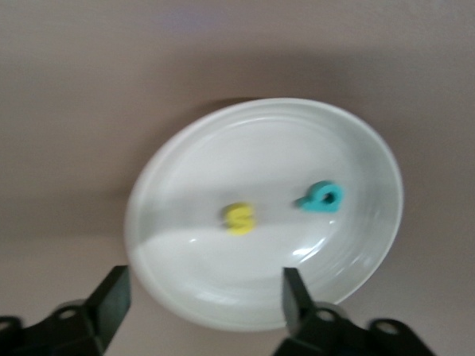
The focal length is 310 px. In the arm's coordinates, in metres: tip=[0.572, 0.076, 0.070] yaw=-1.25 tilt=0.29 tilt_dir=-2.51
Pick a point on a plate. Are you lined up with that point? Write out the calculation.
Plate: at (257, 153)
Going straight down, the gripper lands at: (204, 209)
Error right in the image ≈ 0.039 m
Error up in the image ≈ 0.043 m
Image right, in the arm's axes = (cos(yaw), sin(yaw)) = (cos(-1.25), sin(-1.25)) = (0.315, -0.949)
Image up, in the arm's axes = (-sin(yaw), cos(yaw)) = (0.949, 0.315)
Move = error right · image right + error up · image up = 0.039 · (0.315, -0.949) + 0.043 · (0.949, 0.315) = (0.053, -0.023) m
Goal = tip + move = (0.572, 0.076) + (0.053, -0.023) = (0.625, 0.053) m
Distance to move = √(0.053² + (-0.023)²) = 0.058 m
Lined up (within 0.02 m)? 0.058 ≥ 0.02, so no
